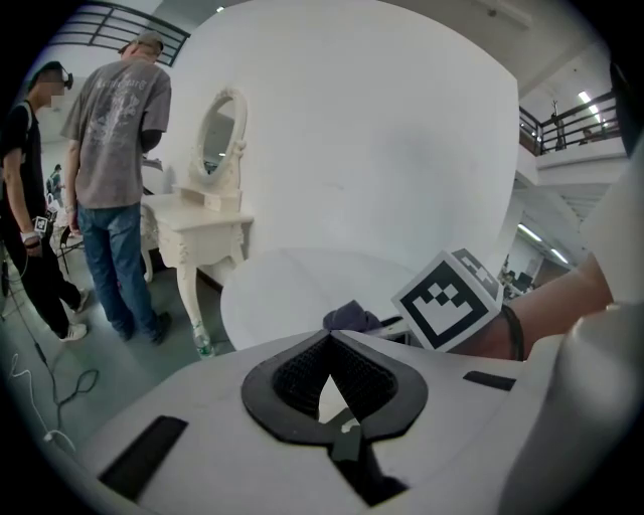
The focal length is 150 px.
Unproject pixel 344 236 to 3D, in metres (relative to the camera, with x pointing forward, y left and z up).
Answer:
(0.696, -0.082, 0.097)

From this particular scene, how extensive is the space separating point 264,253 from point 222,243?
1.457 ft

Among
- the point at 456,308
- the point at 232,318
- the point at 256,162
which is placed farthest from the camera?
the point at 256,162

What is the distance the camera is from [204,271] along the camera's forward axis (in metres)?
1.191

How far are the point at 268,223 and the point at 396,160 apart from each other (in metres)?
0.707

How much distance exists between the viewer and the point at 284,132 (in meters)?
0.633

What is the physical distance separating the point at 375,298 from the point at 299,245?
0.505 metres

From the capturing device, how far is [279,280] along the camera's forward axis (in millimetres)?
361

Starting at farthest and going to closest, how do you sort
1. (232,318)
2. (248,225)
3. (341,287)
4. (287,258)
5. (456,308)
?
(248,225)
(287,258)
(341,287)
(232,318)
(456,308)

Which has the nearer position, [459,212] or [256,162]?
[459,212]

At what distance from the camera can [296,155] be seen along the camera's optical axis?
65.5 centimetres

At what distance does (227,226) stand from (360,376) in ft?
2.832

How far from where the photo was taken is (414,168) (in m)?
0.522

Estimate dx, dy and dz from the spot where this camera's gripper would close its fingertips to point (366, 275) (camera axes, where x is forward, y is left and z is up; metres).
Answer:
(0.390, -0.126, -0.005)

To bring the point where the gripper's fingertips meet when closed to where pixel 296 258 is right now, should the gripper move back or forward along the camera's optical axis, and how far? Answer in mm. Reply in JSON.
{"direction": "forward", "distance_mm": 378}

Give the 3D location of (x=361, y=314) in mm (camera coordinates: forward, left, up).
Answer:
(217, -52, -85)

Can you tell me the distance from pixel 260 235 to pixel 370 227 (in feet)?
2.029

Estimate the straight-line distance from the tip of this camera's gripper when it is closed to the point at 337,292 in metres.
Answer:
0.274

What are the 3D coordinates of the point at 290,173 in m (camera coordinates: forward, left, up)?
(0.691, 0.182, 0.420)

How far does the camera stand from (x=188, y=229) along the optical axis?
496 mm

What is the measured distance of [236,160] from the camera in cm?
74.0

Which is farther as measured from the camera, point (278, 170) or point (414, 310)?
point (278, 170)

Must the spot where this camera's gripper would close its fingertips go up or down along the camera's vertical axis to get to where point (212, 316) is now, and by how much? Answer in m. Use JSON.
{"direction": "down", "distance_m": 0.386}

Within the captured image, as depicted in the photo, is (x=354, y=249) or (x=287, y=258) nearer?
(x=287, y=258)

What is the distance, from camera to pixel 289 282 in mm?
365

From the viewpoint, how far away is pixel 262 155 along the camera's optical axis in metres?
0.706

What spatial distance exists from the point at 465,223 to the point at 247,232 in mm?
1144
